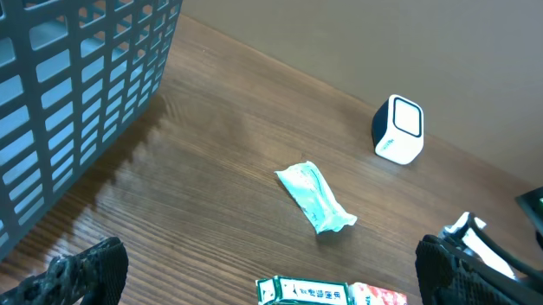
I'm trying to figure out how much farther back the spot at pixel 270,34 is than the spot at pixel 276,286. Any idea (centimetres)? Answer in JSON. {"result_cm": 35.4}
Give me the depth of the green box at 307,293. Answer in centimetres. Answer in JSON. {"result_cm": 30.8}
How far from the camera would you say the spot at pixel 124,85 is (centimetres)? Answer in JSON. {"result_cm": 29.4}
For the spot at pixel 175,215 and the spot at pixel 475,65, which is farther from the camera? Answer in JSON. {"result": "spot at pixel 475,65"}
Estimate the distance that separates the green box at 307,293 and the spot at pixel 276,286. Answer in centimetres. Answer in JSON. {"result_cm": 3.7}
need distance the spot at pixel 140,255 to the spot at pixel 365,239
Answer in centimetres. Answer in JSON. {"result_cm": 31.1}
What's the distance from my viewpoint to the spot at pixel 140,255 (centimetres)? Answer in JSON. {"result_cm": 29.4}
